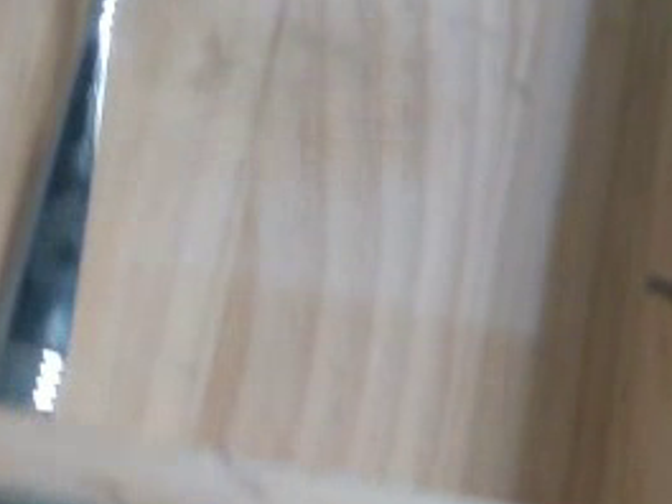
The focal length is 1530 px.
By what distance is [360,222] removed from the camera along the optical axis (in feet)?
1.288

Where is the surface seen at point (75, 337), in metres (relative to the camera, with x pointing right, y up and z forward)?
(-0.063, -0.020, 0.369)

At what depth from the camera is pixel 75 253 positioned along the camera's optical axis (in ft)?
1.226

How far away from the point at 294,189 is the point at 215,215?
21 millimetres

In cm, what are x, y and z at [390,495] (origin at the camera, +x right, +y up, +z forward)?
(1.0, -4.5, 28.3)

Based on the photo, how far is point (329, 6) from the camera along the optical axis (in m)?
0.408

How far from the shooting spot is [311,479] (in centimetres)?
28.0

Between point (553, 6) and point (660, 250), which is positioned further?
point (553, 6)

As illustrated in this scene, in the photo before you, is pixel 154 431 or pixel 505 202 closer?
pixel 154 431

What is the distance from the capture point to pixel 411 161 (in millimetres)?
400

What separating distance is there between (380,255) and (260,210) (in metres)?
0.032

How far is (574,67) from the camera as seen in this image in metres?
0.417

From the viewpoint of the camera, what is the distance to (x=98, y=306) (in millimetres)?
372

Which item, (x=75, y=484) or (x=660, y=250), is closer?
(x=75, y=484)

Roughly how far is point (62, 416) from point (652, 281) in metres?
0.144

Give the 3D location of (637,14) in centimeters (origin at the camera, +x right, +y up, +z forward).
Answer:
(7.8, 6.2, 42.4)

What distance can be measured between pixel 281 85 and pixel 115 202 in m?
0.053

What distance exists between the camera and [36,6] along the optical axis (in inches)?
15.38

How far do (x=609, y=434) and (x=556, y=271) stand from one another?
4.7cm

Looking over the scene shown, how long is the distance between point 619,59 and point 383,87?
0.064 metres

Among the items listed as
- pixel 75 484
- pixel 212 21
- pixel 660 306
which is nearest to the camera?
pixel 75 484

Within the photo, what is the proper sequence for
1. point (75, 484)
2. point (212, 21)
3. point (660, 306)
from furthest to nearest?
point (212, 21), point (660, 306), point (75, 484)

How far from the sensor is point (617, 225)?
15.78 inches
